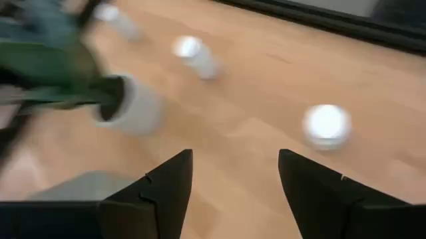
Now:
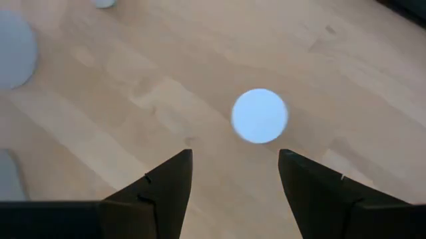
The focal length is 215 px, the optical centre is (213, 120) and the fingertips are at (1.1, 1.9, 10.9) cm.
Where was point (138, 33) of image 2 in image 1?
[231, 92]
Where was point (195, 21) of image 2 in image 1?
[270, 80]
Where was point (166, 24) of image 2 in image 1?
[251, 84]
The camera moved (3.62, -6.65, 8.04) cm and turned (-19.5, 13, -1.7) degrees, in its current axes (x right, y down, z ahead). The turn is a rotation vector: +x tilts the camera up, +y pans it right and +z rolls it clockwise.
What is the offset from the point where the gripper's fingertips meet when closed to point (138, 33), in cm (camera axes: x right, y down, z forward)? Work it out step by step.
In image 1: (231, 92)
Lens distortion: small
With the camera's turn undone = (231, 92) rotated by (19.5, -13, 1.7) degrees = (183, 10)
Disparity in x = 183 − 138 = 45 px
Pixels from centre = 183 − 213 = -30 px
Depth = (focal length × move right − pixels from centre × move ahead) / disparity = (215 × 3.62 − (-30) × 8.04) / 45 = (778.3 − (-241.2)) / 45 = 1019.5 / 45 = 22.7 cm
Right of the camera = (x − centre x) × depth / focal length = (138 − 213) × 22.7 / 215 = -7.9 cm
Down from the camera = (y − centre y) × depth / focal length = (33 − 120) × 22.7 / 215 = -9.2 cm
Offset = (right, down, depth) − fingertips = (-7.9, -9.2, 22.7) − (1.1, 1.9, 10.9) = (-9.0, -11.1, 11.8) cm
Between the fingers? no
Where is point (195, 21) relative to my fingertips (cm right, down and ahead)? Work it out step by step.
In image 1: (270, 80)
Lens distortion: small
With the camera's turn undone = (270, 80) rotated by (19.5, -13, 1.7) degrees = (226, 0)
Disparity in x = 226 − 195 = 31 px
Pixels from centre = 226 − 213 = 13 px
Depth = (focal length × move right − pixels from centre × move ahead) / disparity = (215 × 3.62 − 13 × 8.04) / 31 = (778.3 − 104.52) / 31 = 673.78 / 31 = 21.7 cm
Right of the camera = (x − centre x) × depth / focal length = (195 − 213) × 21.7 / 215 = -1.8 cm
Down from the camera = (y − centre y) × depth / focal length = (21 − 120) × 21.7 / 215 = -10.0 cm
Offset = (right, down, depth) − fingertips = (-1.8, -10.0, 21.7) − (1.1, 1.9, 10.9) = (-2.9, -11.9, 10.8) cm
Between the fingers? no
